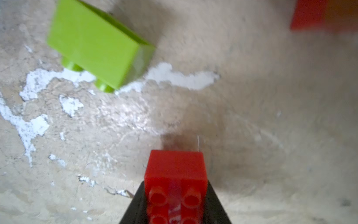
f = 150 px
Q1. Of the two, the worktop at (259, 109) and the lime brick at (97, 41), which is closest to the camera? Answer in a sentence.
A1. In this photo, of the worktop at (259, 109) and the lime brick at (97, 41), the one closer to the camera is the lime brick.

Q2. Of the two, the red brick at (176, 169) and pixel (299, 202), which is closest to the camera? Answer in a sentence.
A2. In this photo, of the red brick at (176, 169) and pixel (299, 202), the one closer to the camera is the red brick at (176, 169).

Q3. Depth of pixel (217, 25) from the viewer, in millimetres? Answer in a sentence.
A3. In this image, the depth of pixel (217, 25) is roughly 77 millimetres.

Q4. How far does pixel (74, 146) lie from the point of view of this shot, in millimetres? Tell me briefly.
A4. The range from the camera to pixel (74, 146) is 106 millimetres.

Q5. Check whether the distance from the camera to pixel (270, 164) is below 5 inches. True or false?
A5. true

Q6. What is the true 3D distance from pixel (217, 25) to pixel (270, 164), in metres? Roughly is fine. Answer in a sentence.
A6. In the real scene, pixel (217, 25) and pixel (270, 164) are separated by 0.09 metres, point to point.

